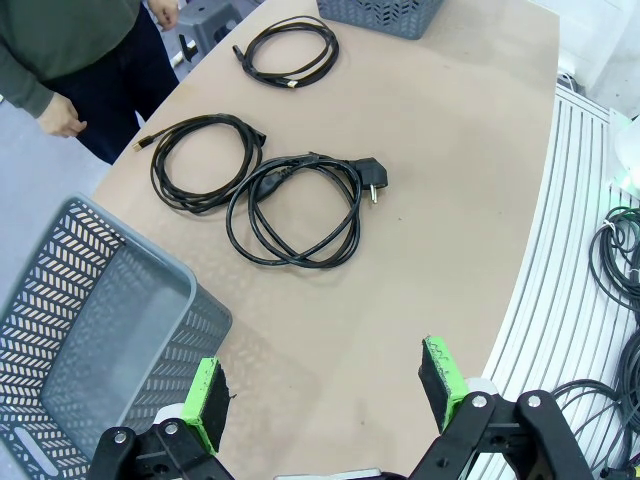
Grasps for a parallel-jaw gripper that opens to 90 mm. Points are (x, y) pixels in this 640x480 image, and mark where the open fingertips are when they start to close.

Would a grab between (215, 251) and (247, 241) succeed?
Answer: No

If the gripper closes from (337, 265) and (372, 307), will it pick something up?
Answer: No

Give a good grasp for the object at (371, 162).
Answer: [[245, 231], [277, 221]]

